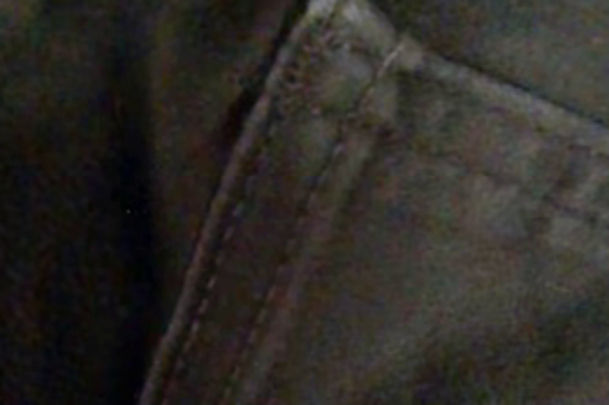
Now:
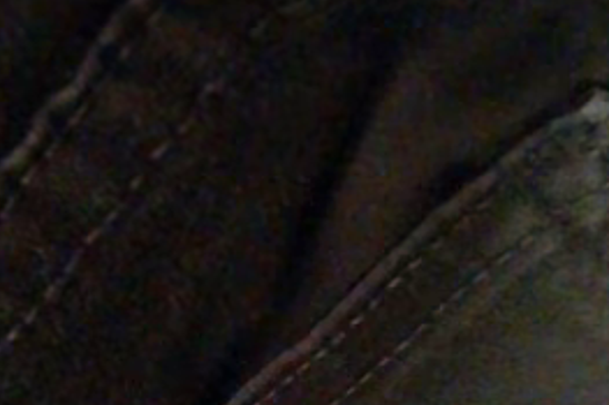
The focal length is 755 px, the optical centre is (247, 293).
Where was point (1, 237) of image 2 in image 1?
moved
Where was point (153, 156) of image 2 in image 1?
moved
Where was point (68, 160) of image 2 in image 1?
moved
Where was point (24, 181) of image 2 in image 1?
moved
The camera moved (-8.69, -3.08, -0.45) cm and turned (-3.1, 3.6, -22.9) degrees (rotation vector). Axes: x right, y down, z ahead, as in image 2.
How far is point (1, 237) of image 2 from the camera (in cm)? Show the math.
Same point in image 1: it moved, so can't triangulate
Depth ≈ 10.1 cm
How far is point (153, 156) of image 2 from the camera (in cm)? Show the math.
Same point in image 1: it moved, so can't triangulate
Depth ≈ 10.1 cm
